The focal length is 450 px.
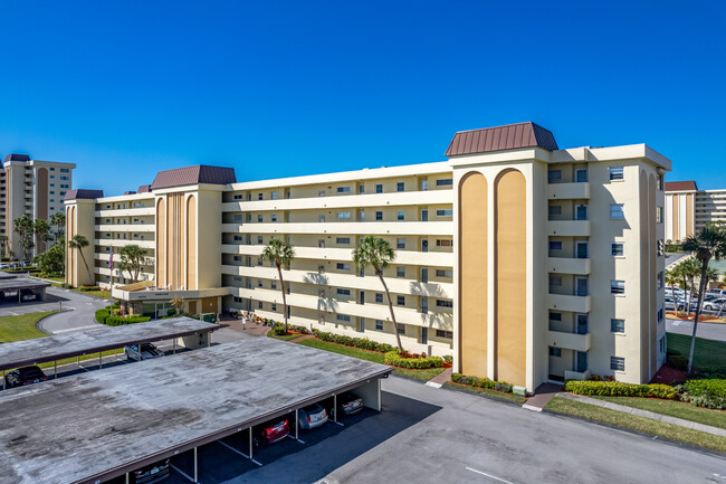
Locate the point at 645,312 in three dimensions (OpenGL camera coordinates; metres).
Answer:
(21.47, -5.36, -34.12)

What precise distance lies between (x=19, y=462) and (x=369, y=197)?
34.7 m

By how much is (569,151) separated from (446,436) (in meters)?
23.2

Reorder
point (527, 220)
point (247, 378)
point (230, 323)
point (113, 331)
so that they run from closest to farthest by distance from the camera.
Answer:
point (247, 378)
point (527, 220)
point (113, 331)
point (230, 323)

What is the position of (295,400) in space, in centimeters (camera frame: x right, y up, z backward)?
(-357, -839, -2370)

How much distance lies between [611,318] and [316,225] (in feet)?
99.8

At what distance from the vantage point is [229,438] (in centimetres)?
2519

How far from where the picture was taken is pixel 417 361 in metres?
38.8

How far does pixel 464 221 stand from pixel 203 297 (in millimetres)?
37168

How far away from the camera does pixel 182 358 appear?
32.2 m

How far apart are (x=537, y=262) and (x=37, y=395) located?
32991 millimetres

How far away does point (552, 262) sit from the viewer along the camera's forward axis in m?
35.1

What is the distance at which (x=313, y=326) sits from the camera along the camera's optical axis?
51875mm

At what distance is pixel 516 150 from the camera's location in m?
33.6

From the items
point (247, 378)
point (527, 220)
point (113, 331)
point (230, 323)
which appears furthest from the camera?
point (230, 323)

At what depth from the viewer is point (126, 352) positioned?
41.3m

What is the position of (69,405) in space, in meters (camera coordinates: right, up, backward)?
(-15.17, -8.44, -23.19)

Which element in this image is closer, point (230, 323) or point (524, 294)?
point (524, 294)

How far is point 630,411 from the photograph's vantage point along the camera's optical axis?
2953 cm

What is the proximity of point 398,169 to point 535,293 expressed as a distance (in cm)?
1820

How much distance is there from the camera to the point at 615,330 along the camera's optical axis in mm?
33875

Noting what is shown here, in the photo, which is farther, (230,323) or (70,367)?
(230,323)

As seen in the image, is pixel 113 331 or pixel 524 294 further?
pixel 113 331
